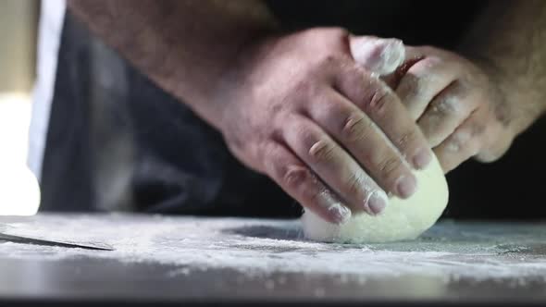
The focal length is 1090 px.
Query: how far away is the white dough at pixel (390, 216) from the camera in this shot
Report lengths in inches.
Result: roughly 34.1 in
